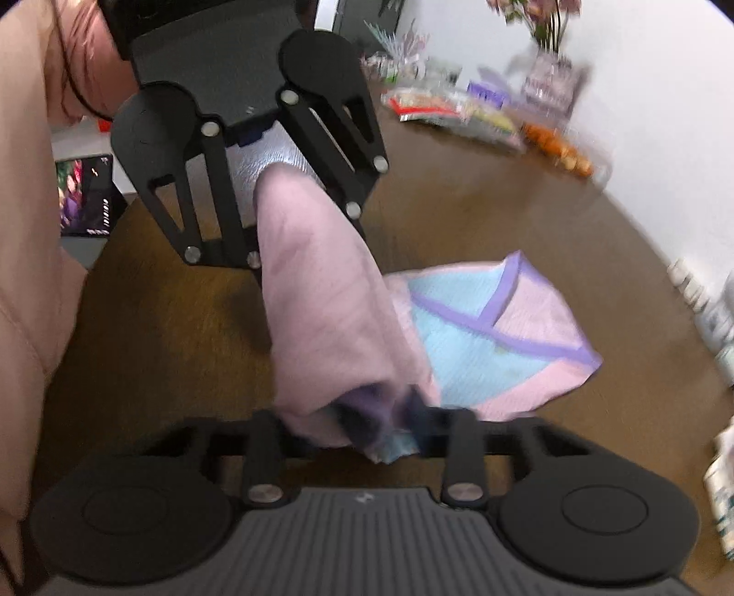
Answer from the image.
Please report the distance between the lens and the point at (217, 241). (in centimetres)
Somewhere near 14.1 centimetres.

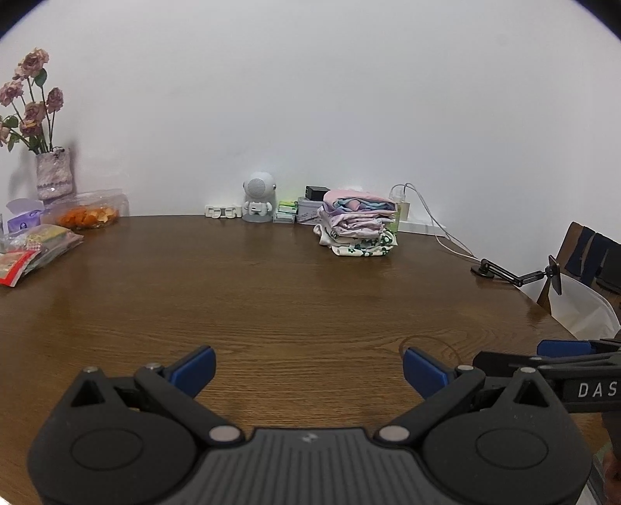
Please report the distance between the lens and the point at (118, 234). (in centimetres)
Somewhere near 58.8 centimetres.

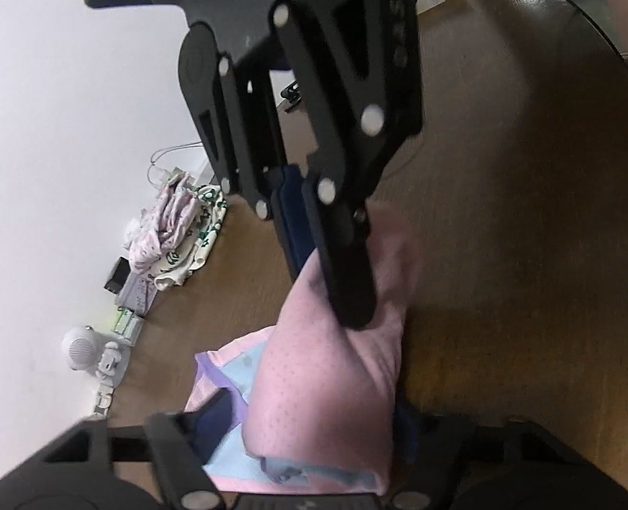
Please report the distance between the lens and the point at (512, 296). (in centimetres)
Somewhere near 14.3 centimetres.

